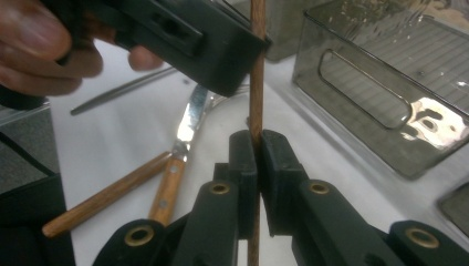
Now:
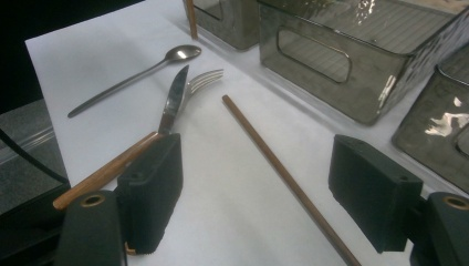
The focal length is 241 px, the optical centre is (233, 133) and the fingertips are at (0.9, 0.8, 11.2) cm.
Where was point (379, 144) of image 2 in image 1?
[422, 205]
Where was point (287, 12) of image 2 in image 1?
[339, 37]
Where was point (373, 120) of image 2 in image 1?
[416, 174]
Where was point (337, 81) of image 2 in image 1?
[386, 126]
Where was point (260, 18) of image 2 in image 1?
[303, 32]
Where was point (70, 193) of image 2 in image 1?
[64, 218]
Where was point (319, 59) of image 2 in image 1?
[366, 93]
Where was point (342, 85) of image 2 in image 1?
[391, 133]
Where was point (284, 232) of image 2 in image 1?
out of view
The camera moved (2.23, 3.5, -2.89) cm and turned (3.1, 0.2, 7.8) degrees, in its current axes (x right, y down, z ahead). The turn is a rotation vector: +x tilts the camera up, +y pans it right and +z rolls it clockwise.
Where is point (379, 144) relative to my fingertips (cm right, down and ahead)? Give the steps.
In image 1: (422, 205)
Lens distortion: small
Corrected for the turn = (422, 205) rotated by (-3.1, -0.2, -7.8) degrees = (432, 192)
Parallax in x = 432 - 379 = 53 px
Pixels from centre = 432 - 233 = 199 px
Depth = (focal length * move right - pixels from centre * move ahead) / parallax = (241 * 2.23 - 199 * (-2.89)) / 53 = (537.43 - (-575.11)) / 53 = 1112.54 / 53 = 21.0 cm
Right of the camera = (x - centre x) * depth / focal length = (379 - 233) * 21.0 / 241 = 12.7 cm
Down from the camera = (y - centre y) * depth / focal length = (144 - 133) * 21.0 / 241 = 1.0 cm
Offset = (right, down, depth) - fingertips = (12.7, 1.0, 21.0) - (0.9, 0.8, 11.2) = (11.8, 0.2, 9.8) cm
Between the fingers? no
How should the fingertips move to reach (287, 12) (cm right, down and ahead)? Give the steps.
In image 1: (339, 37)
Lens distortion: small
Corrected for the turn = (339, 37) rotated by (-3.1, -0.2, -7.8) degrees = (323, 39)
Parallax in x = 323 - 287 = 36 px
Pixels from centre = 323 - 233 = 90 px
Depth = (focal length * move right - pixels from centre * move ahead) / parallax = (241 * 2.23 - 90 * (-2.89)) / 36 = (537.43 - (-260.1)) / 36 = 797.53 / 36 = 22.2 cm
Right of the camera = (x - centre x) * depth / focal length = (287 - 233) * 22.2 / 241 = 5.0 cm
Down from the camera = (y - centre y) * depth / focal length = (12 - 133) * 22.2 / 241 = -11.1 cm
Offset = (right, down, depth) - fingertips = (5.0, -11.1, 22.2) - (0.9, 0.8, 11.2) = (4.1, -11.9, 11.0) cm
Between the fingers? no
